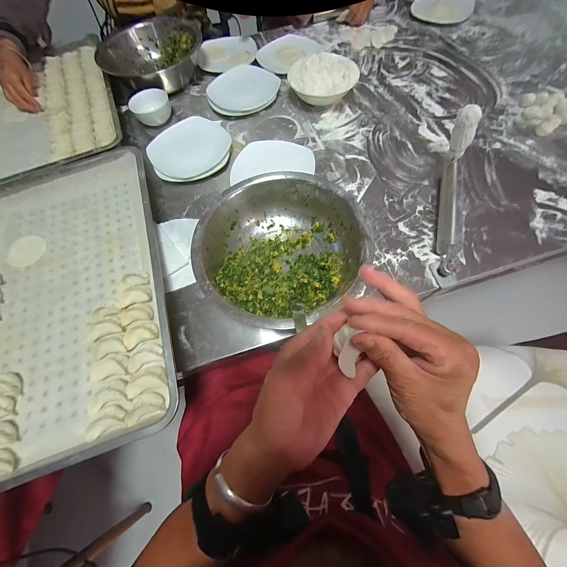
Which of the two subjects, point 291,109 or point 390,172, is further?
point 291,109

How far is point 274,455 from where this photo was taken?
190 mm

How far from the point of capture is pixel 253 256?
0.436m

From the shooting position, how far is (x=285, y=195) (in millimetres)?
472

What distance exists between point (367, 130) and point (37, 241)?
795mm

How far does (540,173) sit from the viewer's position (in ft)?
1.707

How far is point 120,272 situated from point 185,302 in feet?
0.515

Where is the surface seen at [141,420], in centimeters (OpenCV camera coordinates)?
(-21.6, 20.9, 36.8)

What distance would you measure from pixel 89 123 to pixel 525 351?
1175 mm

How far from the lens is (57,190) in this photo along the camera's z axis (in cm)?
55.8

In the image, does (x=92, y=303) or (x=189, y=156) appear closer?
(x=92, y=303)

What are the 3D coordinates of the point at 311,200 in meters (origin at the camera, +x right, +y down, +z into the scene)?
(0.054, -0.159, 0.462)

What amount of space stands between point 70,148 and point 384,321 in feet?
2.690

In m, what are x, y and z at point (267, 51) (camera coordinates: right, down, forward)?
(-0.048, -0.713, 0.743)

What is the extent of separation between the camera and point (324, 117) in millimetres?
625

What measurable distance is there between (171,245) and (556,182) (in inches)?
31.83

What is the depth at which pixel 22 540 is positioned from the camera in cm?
45.2

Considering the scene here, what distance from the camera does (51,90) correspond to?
72.4 cm

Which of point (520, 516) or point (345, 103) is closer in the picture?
point (520, 516)

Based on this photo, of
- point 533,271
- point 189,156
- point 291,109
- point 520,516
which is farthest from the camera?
point 533,271

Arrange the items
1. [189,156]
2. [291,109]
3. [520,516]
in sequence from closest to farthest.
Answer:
[520,516] → [189,156] → [291,109]

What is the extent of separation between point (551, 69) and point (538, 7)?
8.23 inches

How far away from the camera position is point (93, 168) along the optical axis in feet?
1.809
